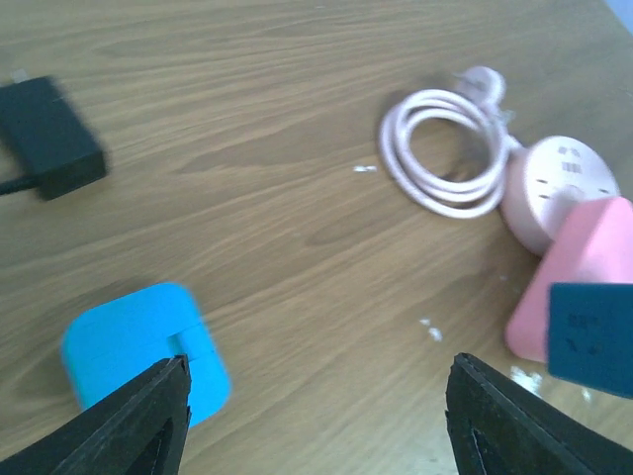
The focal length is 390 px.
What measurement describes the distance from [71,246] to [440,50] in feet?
1.192

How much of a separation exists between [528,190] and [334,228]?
16.0 cm

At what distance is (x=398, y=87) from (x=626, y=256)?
214mm

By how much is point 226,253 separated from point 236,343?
5.0cm

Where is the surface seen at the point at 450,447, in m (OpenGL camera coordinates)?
(0.079, -0.120, -0.225)

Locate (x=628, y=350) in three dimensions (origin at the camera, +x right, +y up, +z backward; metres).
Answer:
(0.159, -0.055, -0.195)

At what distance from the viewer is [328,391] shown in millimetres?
210

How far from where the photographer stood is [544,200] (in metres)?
0.297

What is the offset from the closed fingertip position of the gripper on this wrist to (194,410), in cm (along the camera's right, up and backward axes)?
(-5.3, -3.9, -7.3)

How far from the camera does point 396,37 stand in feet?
1.179

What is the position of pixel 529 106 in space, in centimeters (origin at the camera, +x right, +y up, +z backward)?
(22.7, 14.3, -40.6)

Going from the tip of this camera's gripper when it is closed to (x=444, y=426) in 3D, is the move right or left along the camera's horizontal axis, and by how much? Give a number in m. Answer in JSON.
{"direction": "right", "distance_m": 0.076}

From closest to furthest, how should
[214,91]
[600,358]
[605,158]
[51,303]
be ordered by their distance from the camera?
[51,303], [600,358], [214,91], [605,158]

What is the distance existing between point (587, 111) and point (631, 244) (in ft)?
0.848

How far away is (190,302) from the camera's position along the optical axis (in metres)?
0.187

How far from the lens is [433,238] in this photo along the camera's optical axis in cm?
28.2

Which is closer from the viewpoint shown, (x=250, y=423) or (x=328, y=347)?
(x=250, y=423)

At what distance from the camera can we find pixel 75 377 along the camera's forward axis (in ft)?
0.513

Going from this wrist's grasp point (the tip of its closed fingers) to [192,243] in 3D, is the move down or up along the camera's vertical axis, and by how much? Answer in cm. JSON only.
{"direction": "up", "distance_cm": 3.3}

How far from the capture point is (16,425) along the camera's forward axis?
15.6cm

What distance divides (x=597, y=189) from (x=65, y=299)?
38.2 centimetres

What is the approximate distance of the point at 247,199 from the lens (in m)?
0.235

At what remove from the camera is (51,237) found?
0.187 metres

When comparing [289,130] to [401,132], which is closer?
[289,130]

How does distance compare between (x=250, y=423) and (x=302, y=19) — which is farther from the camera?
(x=302, y=19)

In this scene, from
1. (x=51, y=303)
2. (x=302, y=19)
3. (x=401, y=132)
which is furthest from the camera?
(x=302, y=19)

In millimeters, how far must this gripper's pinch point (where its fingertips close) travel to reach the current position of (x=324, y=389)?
123
